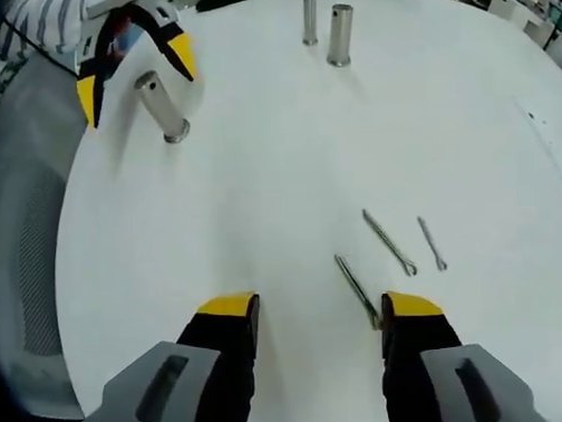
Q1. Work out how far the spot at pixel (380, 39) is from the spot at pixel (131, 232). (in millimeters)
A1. 338 millimeters

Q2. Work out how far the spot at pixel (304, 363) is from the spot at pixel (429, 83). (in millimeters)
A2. 267 millimeters

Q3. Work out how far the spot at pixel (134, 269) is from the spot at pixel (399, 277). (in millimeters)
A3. 179 millimeters

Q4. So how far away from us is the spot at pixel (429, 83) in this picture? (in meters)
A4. 0.180 meters

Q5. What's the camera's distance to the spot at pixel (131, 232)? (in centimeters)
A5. 15.7 centimeters

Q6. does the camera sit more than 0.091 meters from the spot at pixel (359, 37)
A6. Yes

